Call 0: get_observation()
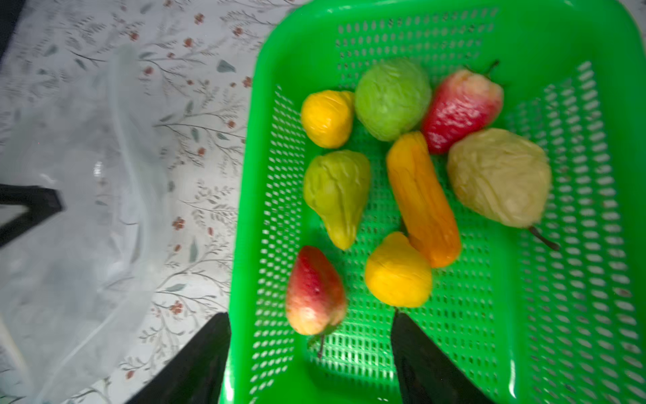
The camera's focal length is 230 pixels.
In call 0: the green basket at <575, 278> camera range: 16.1 centimeters.
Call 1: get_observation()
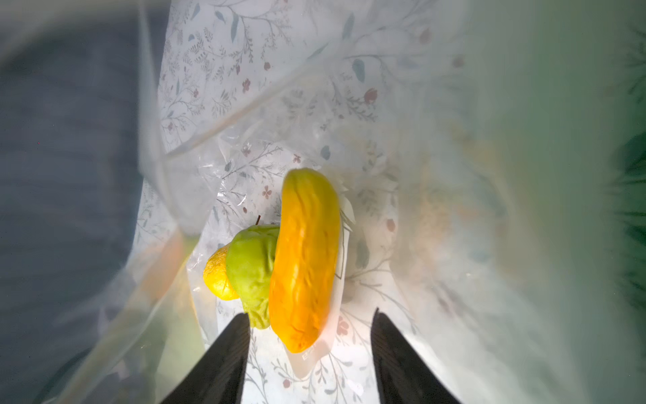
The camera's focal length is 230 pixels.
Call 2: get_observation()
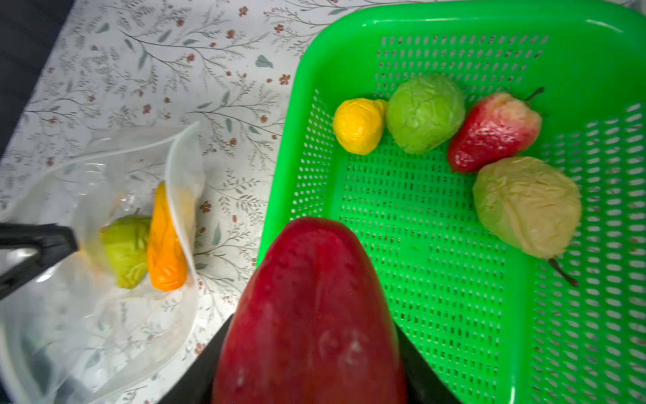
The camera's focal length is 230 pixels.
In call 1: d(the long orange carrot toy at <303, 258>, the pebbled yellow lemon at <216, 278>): 13.0 centimeters.
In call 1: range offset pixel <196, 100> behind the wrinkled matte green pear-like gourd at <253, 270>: 18.1 centimeters.
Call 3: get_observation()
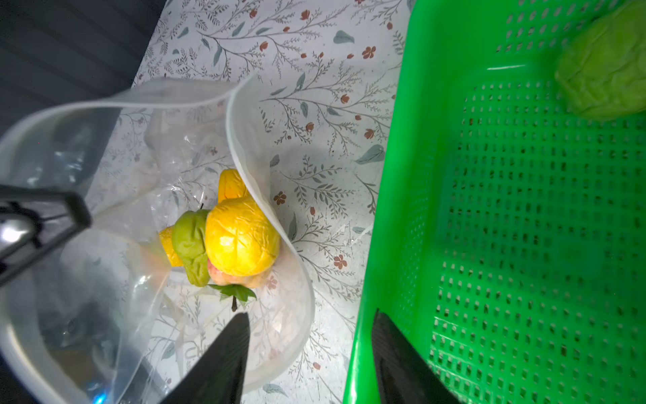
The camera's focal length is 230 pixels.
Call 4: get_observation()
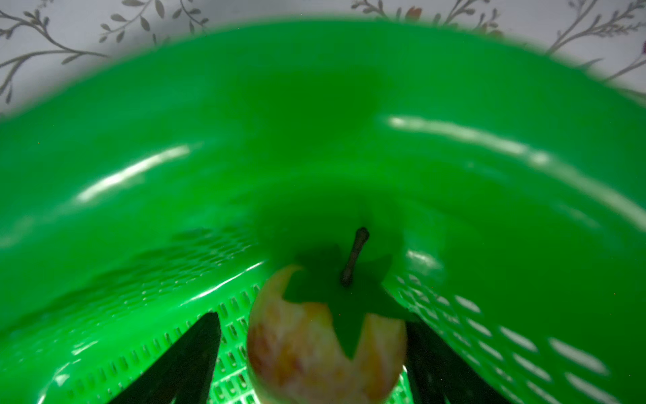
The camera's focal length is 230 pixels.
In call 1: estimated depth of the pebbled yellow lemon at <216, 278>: 22.3 centimeters.
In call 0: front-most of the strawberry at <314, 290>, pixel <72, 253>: The strawberry at <314, 290>.
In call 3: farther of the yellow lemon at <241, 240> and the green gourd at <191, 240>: The green gourd.
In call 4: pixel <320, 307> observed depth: 7.4 centimeters.
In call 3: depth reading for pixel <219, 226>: 16.7 centimeters.
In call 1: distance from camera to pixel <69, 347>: 48.2 centimeters.
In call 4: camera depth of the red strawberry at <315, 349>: 6.9 centimeters.
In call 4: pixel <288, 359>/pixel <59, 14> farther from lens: Pixel <59, 14>.
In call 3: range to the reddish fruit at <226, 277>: 18.9 centimeters.
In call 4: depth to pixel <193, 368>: 7.3 centimeters.
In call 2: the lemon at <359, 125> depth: 22.7 centimeters.
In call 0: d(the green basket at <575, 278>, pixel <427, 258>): 9.4 centimeters.
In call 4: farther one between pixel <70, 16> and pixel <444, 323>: Pixel <70, 16>.
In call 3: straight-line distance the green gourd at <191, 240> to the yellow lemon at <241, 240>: 10.3 centimeters.
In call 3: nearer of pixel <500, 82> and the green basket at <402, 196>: The green basket at <402, 196>.
